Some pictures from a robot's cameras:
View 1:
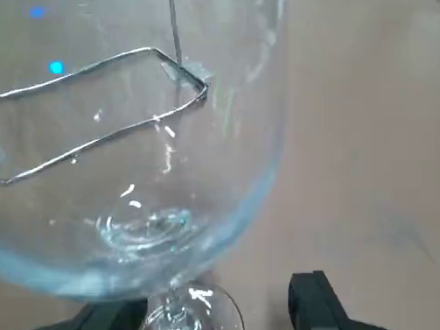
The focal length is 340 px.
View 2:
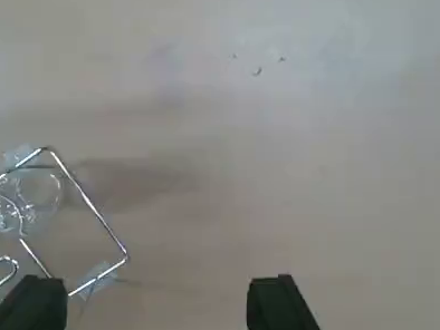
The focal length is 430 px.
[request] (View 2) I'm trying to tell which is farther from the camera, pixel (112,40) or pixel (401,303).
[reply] pixel (401,303)
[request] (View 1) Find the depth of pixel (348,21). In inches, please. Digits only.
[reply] 18.7
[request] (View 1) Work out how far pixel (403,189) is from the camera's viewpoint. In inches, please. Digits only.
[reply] 9.7
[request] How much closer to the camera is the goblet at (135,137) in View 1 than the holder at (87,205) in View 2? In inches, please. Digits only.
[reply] 12.2
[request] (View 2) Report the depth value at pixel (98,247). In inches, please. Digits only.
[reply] 24.0
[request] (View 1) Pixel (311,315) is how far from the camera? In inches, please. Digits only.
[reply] 4.2
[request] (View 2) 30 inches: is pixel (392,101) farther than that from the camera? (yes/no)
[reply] no
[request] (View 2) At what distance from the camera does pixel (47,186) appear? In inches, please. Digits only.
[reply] 23.1
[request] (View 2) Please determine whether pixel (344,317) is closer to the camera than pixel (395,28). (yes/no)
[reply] no
